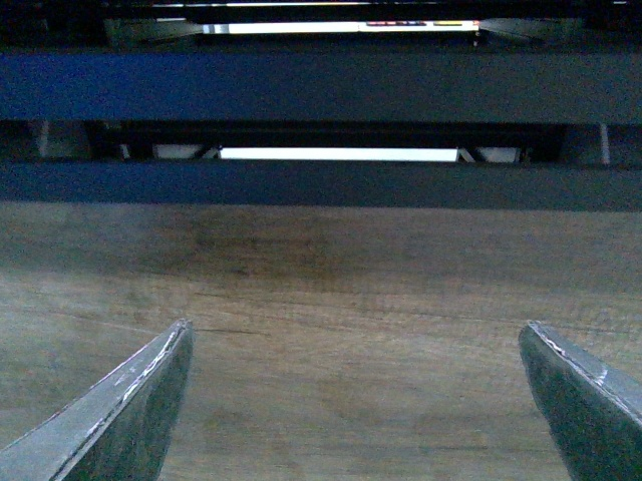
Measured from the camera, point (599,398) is 0.075 m away.
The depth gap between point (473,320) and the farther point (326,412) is 0.055 m.
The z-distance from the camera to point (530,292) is 0.261 m.
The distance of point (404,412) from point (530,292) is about 0.140 m.
